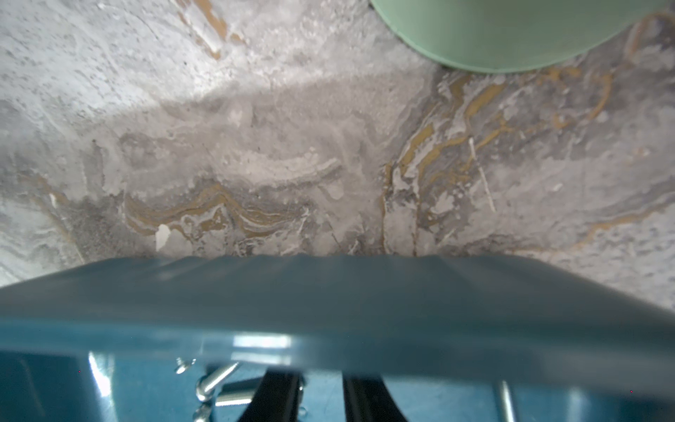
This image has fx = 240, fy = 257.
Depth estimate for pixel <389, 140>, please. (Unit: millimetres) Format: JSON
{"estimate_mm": 88}
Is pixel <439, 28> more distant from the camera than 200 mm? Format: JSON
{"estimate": false}
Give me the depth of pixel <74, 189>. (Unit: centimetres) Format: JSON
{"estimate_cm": 11.6}
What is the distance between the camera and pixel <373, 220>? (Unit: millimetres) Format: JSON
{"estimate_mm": 94}
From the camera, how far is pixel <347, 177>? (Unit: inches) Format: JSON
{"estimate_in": 3.7}
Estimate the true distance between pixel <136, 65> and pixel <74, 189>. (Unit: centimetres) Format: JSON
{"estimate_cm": 6.6}
